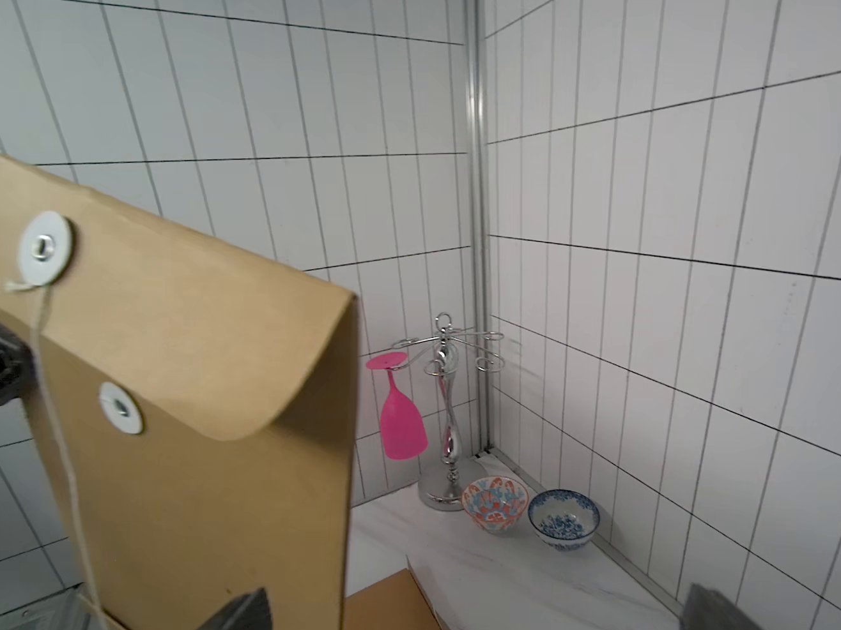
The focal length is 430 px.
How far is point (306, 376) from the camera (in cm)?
11.5
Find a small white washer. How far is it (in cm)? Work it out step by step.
Position in the image: (44, 251)
Edges: (45, 211), (45, 284)
Size in the image = 284 − 211 = 73 px
Actual size ≈ 2.6 cm
Distance = focal length × actual size / size in the image = 430 × 2.6 / 73 = 15.3 cm
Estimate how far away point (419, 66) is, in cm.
74.8
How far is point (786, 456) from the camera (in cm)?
45.6
